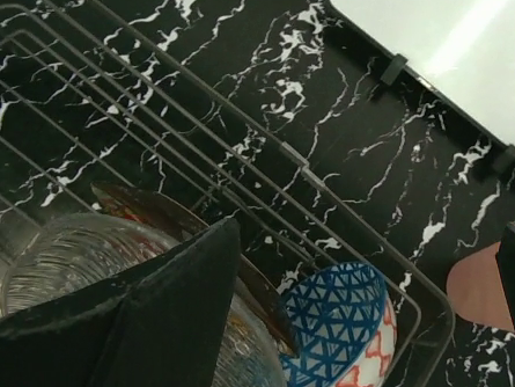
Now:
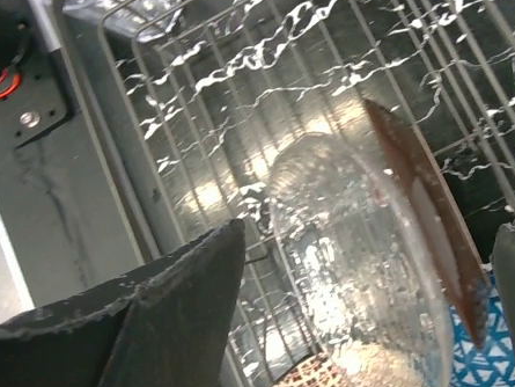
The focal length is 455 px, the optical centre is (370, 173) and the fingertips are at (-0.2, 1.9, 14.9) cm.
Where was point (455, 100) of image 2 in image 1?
[181, 165]
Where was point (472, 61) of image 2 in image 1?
[183, 128]
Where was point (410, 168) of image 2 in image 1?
[171, 223]
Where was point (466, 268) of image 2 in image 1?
[263, 296]
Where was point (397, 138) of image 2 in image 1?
[145, 203]
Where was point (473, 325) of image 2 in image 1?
[288, 337]
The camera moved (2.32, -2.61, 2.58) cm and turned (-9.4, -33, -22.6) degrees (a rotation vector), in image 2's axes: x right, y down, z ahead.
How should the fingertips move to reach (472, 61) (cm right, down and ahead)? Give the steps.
In image 1: (183, 128)
Lens distortion: small, but there's too little parallax to triangulate reliably
Estimated depth ≈ 37.0 cm
Right of the camera = (x - centre x) * depth / focal length = (472 - 370) * 37.0 / 455 = 8.3 cm
Down from the camera = (y - centre y) * depth / focal length = (61 - 173) * 37.0 / 455 = -9.1 cm
From the fingertips = (right, down, depth) - fingertips = (8.3, -9.1, 37.0) - (-0.2, 1.9, 14.9) = (8.5, -11.0, 22.1) cm
Between the fingers? no
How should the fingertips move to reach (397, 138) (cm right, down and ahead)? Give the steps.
In image 1: (145, 203)
Lens distortion: small
Without the rotation = (145, 203) rotated by (9.4, 33, 22.6) degrees = (436, 97)
Parallax in y = 97 - 138 = -41 px
Pixels from centre = 97 - 173 = -76 px
Depth = (focal length * move down - pixels from centre * move ahead) / parallax = (455 * (-2.61) - (-76) * 2.58) / (-41) = (-1187.55 - (-196.08)) / (-41) = -991.47 / (-41) = 24.2 cm
Right of the camera = (x - centre x) * depth / focal length = (397 - 370) * 24.2 / 455 = 1.4 cm
Down from the camera = (y - centre y) * depth / focal length = (138 - 173) * 24.2 / 455 = -1.9 cm
From the fingertips = (right, down, depth) - fingertips = (1.4, -1.9, 24.2) - (-0.2, 1.9, 14.9) = (1.6, -3.8, 9.3) cm
Between the fingers? no
